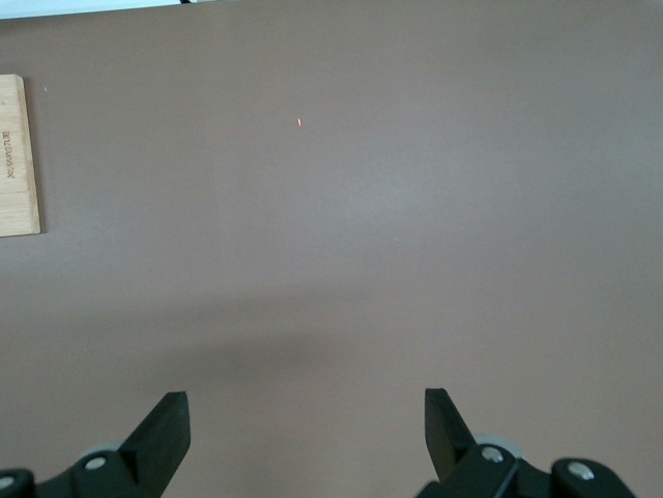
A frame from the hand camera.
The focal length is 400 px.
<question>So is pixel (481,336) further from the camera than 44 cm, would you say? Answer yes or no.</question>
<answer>Yes.</answer>
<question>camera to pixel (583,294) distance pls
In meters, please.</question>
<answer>0.622</answer>
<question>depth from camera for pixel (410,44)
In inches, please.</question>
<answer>24.1</answer>
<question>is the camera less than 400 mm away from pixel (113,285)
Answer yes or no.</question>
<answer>No.</answer>
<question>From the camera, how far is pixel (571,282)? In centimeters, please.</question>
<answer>62.2</answer>
